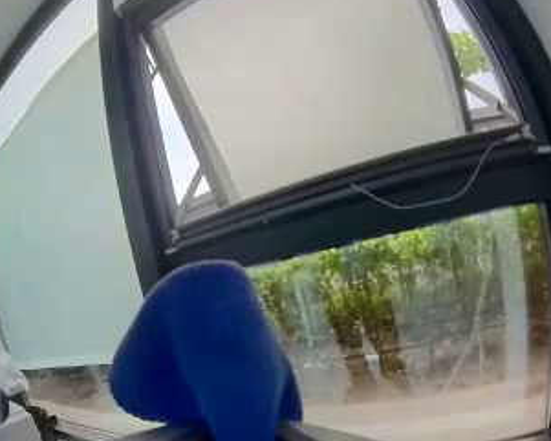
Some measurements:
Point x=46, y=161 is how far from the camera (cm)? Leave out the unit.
96.0

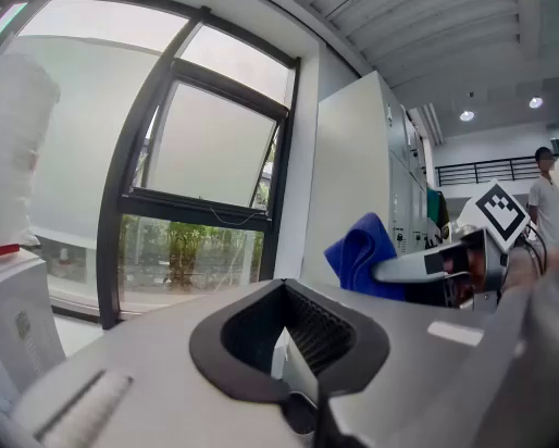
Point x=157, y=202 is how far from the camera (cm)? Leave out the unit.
68.8

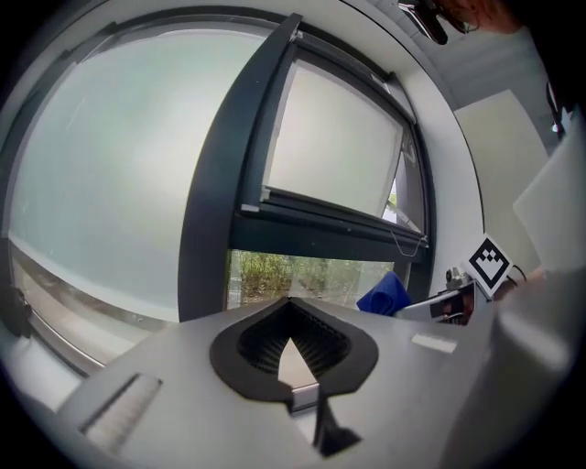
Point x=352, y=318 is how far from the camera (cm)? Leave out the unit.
7.2

